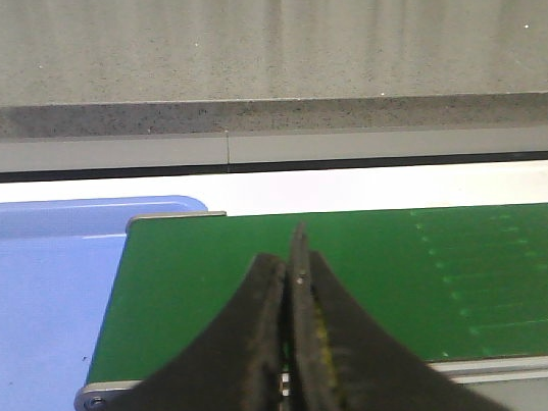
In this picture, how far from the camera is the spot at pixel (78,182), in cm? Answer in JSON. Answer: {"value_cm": 57.7}
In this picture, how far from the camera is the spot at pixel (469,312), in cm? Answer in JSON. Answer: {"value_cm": 32.9}
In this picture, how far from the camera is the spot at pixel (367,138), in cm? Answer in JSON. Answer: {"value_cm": 58.4}
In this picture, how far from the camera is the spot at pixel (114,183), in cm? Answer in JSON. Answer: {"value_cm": 57.8}
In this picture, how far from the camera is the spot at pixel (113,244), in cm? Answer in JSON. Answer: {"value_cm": 48.4}
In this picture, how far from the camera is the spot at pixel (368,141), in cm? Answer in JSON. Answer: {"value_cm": 58.6}
